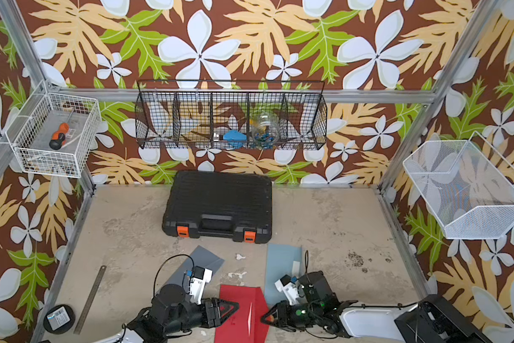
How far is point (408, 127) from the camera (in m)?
1.062
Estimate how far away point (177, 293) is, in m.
0.670
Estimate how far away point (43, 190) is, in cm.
96.1
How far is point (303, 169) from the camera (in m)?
1.211
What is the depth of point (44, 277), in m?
0.970
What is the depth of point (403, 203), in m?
1.166
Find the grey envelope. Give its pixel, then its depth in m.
(202, 258), 1.032 m
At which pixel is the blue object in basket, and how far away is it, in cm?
(235, 138), 96.5 cm
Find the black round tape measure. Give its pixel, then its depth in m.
(59, 318), 0.875 m
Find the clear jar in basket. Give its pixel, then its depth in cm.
(265, 134), 98.3 cm
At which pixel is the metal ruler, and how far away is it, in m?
(91, 296), 0.941 m
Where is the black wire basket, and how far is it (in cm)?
(185, 114), 99.8 cm
